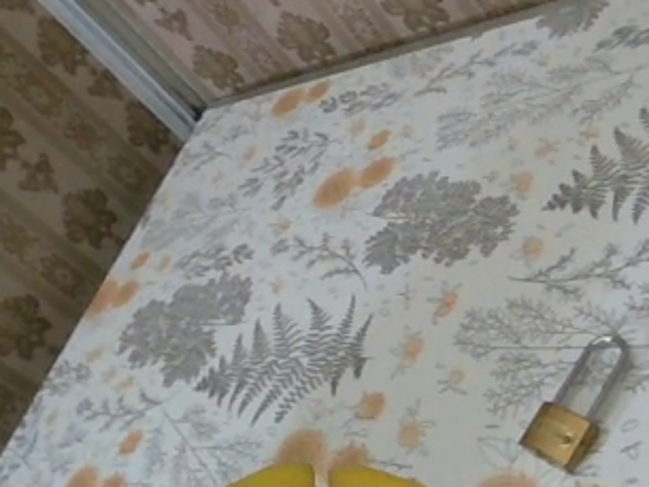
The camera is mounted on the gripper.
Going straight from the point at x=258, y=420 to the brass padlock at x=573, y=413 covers 0.23 meters.
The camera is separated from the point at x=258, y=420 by 0.56 meters.
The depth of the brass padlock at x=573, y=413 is 0.41 meters.
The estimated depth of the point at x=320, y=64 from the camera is 0.87 meters.
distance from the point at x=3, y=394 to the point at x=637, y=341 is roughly 0.64 meters
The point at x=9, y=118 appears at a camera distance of 0.85 meters.
